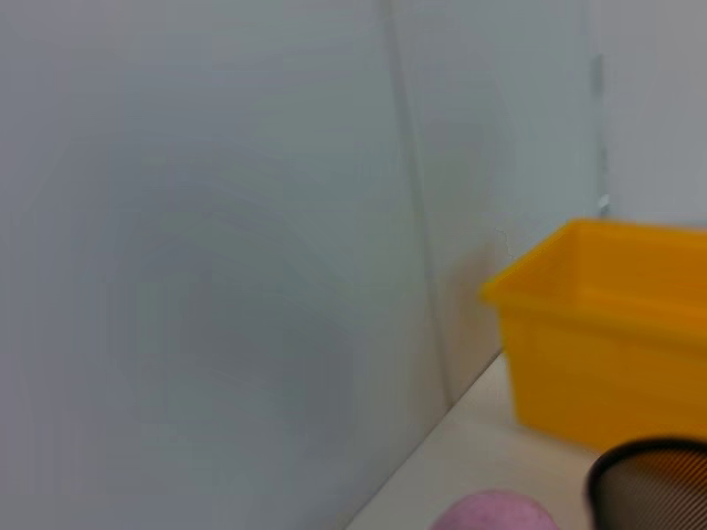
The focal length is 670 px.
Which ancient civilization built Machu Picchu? The Inca
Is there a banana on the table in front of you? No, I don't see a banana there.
How far is it from the yellow trash can near (x=609, y=341) over to the spot at pixel (x=417, y=345)? Round it. approx. 14 cm
For this image, determine the depth of the spot at pixel (x=115, y=169). Round it. approx. 28 cm
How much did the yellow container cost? I can't tell its price from what I see.
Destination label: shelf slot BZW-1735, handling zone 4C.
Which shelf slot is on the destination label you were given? The shelf slot is BZW-1735.
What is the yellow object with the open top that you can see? It's a plastic bin.
